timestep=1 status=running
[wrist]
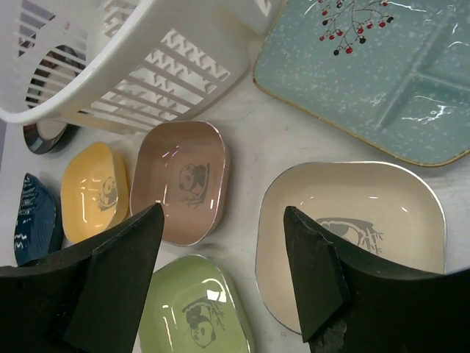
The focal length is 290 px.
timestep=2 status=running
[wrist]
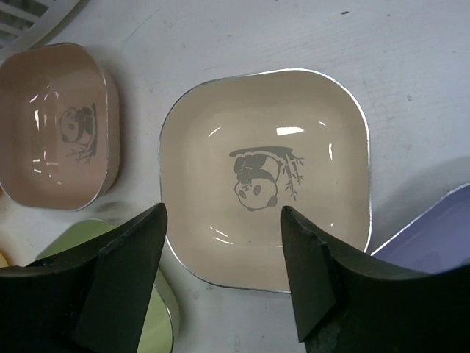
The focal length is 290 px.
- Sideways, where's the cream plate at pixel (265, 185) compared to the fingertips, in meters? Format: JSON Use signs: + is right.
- {"right_m": 0.029}
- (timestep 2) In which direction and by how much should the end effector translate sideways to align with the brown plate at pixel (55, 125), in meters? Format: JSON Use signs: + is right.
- {"right_m": -0.179}
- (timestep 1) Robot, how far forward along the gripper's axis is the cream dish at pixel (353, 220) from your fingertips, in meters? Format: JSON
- {"result_m": 0.053}
